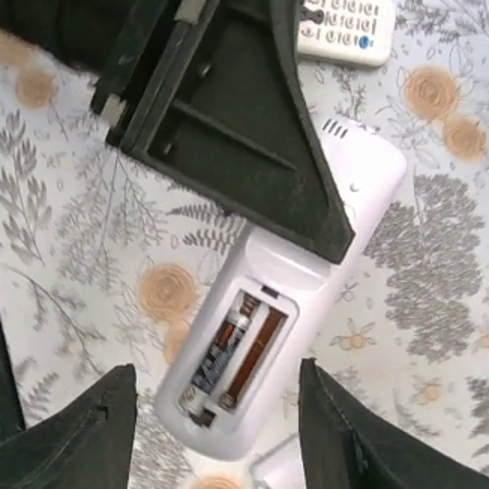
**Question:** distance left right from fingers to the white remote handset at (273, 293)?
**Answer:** 0.8in to the right.

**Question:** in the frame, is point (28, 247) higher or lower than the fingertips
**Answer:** Higher.

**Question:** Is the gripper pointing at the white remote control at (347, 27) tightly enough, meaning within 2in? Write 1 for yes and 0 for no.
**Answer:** 0

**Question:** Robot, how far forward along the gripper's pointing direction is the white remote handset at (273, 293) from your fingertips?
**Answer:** ~2.5in.

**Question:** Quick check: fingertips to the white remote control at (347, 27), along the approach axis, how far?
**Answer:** ~12.6in.

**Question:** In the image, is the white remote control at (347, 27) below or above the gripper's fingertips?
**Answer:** Above.

